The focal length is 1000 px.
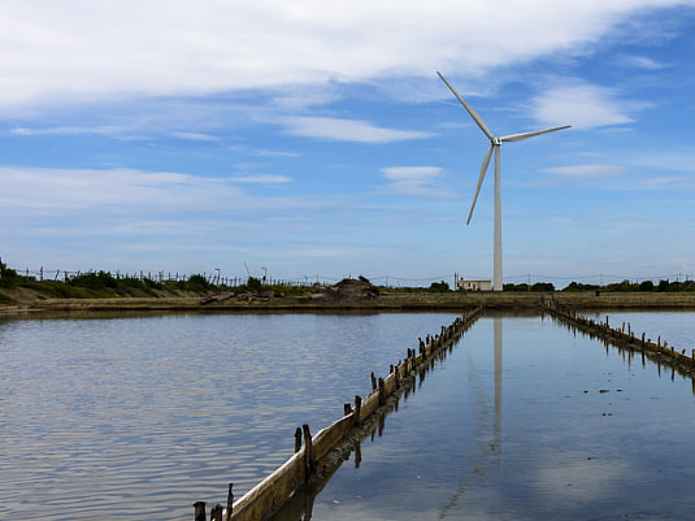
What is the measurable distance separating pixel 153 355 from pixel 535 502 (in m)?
27.2

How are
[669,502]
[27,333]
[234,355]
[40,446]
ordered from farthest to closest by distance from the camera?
[27,333] > [234,355] > [40,446] > [669,502]

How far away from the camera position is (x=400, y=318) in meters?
70.3

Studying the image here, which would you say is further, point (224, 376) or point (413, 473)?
point (224, 376)

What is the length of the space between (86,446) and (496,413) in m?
8.46

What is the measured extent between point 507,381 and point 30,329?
123 feet

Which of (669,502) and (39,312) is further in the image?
(39,312)

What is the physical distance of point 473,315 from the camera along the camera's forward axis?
62.5 m

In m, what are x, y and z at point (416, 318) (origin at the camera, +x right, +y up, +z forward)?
(5.05, -4.09, 70.01)

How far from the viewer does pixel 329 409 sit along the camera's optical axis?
22445mm

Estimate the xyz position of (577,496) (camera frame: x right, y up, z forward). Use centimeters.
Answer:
(314, -322, 1330)

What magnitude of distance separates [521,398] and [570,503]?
37.8ft

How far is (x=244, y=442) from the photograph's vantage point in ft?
59.2

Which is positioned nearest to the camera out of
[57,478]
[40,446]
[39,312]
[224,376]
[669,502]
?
[669,502]

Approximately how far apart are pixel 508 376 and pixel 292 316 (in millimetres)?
45464

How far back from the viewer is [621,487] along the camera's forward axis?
1379 cm

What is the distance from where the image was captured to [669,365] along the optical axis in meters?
32.2

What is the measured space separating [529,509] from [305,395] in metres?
12.7

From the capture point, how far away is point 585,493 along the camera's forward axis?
13511 mm

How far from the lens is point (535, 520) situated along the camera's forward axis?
12.1m

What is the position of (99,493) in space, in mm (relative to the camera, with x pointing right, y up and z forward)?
(-3195, -3106, 14234)

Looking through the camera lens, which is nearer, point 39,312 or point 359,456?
point 359,456

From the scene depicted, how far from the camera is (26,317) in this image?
76.0 metres
